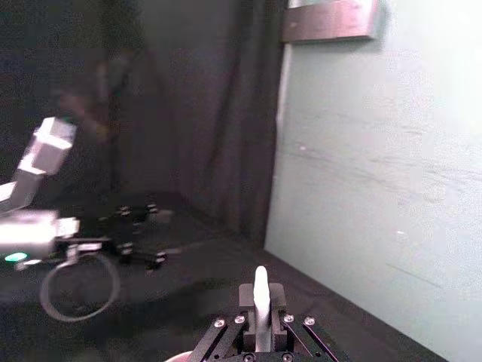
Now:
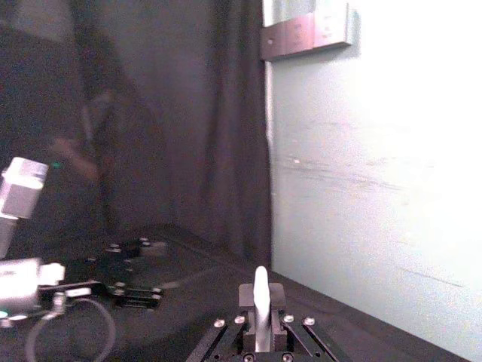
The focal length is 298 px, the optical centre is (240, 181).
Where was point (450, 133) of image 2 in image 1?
[456, 140]
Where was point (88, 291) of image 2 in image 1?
[99, 247]
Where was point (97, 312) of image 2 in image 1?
[102, 266]
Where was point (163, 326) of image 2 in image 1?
[161, 288]
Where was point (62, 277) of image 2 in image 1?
[76, 232]
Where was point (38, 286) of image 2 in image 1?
[56, 237]
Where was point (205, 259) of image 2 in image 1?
[204, 231]
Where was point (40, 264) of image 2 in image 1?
[58, 217]
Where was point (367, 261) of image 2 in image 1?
[357, 252]
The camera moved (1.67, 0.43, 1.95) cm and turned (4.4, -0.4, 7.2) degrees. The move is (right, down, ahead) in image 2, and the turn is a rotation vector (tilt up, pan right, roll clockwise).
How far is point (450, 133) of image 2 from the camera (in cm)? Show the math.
Match in image 1: (456, 140)
Lens distortion: small
With the camera's turn undone = (456, 140) rotated by (-4.4, 0.4, -7.2) degrees = (451, 136)
Parallax in y = 136 - 133 = 3 px, too small to triangulate
Estimated depth ≈ 59.1 cm
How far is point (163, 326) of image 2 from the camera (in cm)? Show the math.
Match in image 1: (161, 288)
Lens distortion: small
With the camera's turn undone = (161, 288) rotated by (-4.4, 0.4, -7.2) degrees = (177, 324)
Parallax in x = 177 - 163 = 14 px
Pixels from centre = 177 - 240 = -63 px
Depth = (focal length · move right - pixels from centre · move ahead) / parallax = (298 · 1.67 - (-63) · 1.95) / 14 = (497.66 - (-122.85)) / 14 = 620.51 / 14 = 44.3 cm
